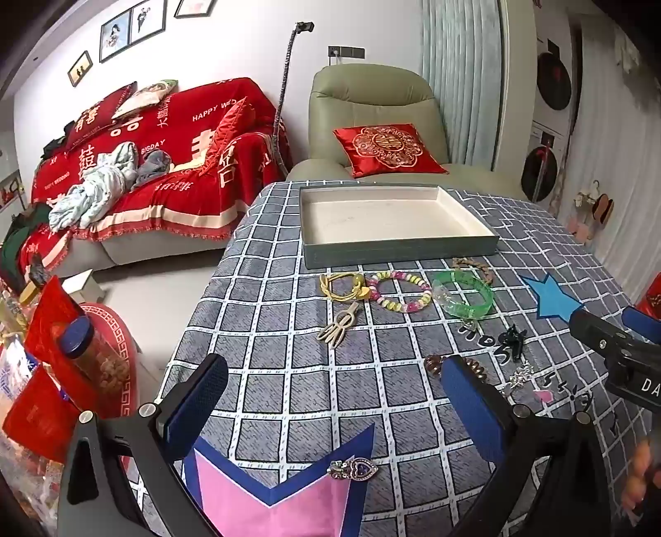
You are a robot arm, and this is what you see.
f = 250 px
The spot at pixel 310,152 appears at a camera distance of 47.2 in.
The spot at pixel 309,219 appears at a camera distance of 16.1 in.
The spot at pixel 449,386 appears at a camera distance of 3.6 in.
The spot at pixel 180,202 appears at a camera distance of 35.0 in.
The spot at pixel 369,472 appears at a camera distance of 5.5 in.
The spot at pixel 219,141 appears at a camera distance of 36.3 in.
